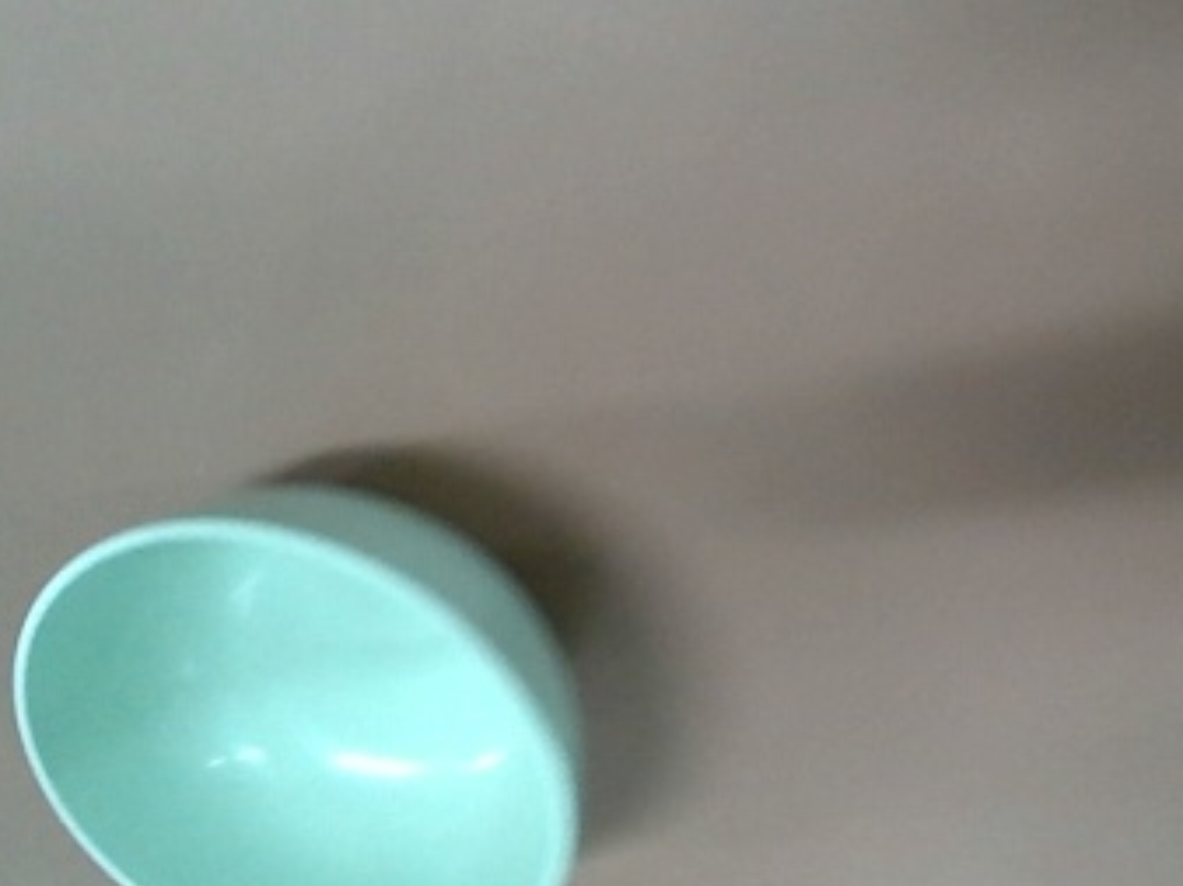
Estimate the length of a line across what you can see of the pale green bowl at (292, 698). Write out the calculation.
Physical size ~ 13.2 cm
Edges: (22, 737), (575, 737)
Apparent size = 575 - 22 = 553 px
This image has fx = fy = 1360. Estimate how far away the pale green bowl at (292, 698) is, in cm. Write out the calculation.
Distance from the camera = focal length * physical size / apparent size = 1360 * 13.2 / 553 = 32.5 cm
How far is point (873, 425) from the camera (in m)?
0.299
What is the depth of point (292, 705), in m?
0.348
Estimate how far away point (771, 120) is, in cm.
27.2
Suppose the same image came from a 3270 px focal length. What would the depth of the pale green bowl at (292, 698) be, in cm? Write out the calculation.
Distance from the camera = focal length * physical size / apparent size = 3270 * 13.2 / 553 = 78.1 cm
